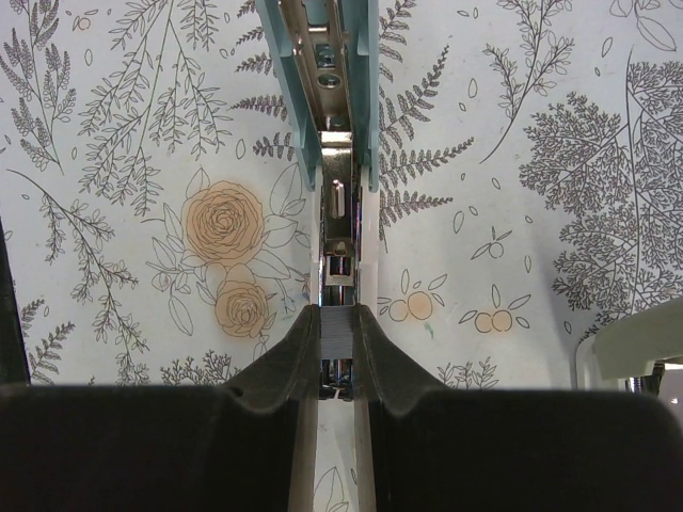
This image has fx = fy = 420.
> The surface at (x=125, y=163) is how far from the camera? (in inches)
7.9 inches.
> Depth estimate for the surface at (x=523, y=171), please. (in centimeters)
18.4 centimeters.
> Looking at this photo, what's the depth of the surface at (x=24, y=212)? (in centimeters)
20.6 centimeters.
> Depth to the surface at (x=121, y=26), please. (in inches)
7.9 inches.
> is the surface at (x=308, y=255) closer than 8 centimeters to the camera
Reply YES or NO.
NO.
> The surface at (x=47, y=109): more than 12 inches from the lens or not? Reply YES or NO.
NO.
